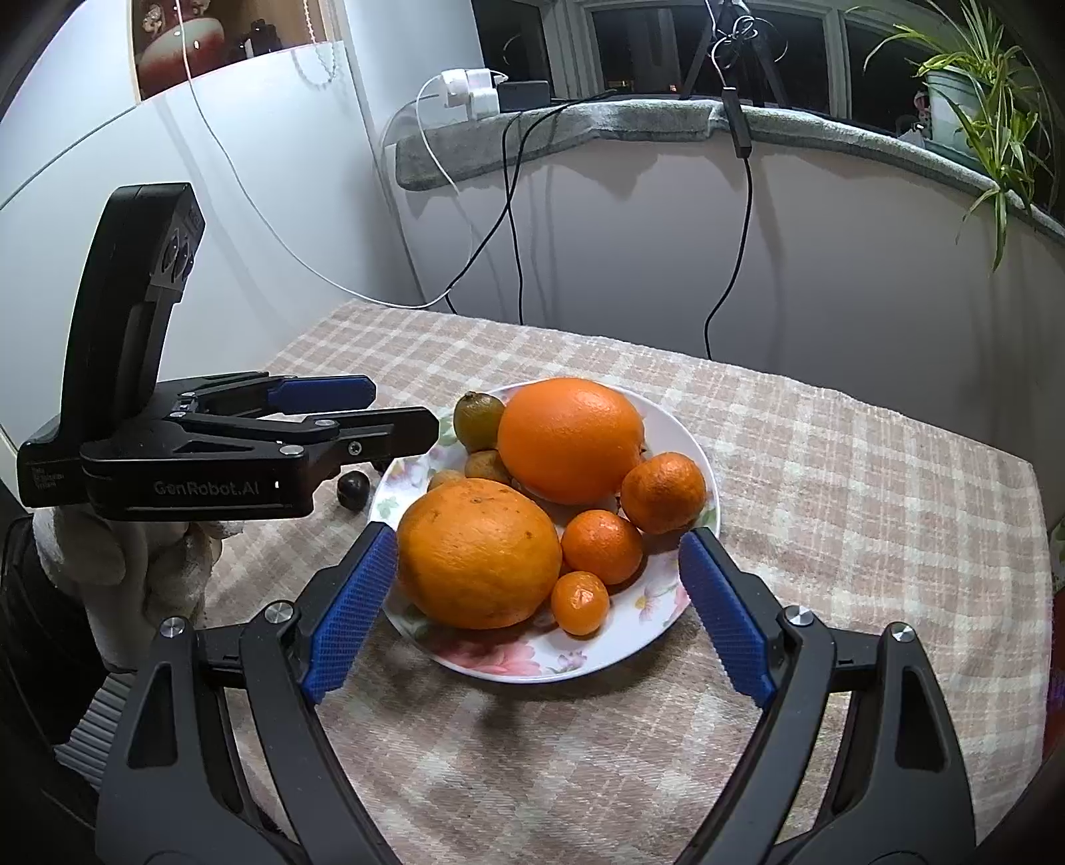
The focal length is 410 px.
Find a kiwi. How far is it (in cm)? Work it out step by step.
Position in the image: (478, 412)
Edges: (469, 452), (483, 393)
Apparent size = √((483 - 469)² + (452 - 393)²) = 61 px
Actual size ≈ 3.4 cm
Distance from the camera = focal length × actual size / apparent size = 410 × 3.4 / 61 = 22.9 cm
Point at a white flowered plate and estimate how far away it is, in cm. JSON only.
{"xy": [534, 650], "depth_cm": 15.1}
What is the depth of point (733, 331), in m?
0.423
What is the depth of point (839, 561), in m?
0.166
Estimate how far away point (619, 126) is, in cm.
31.5
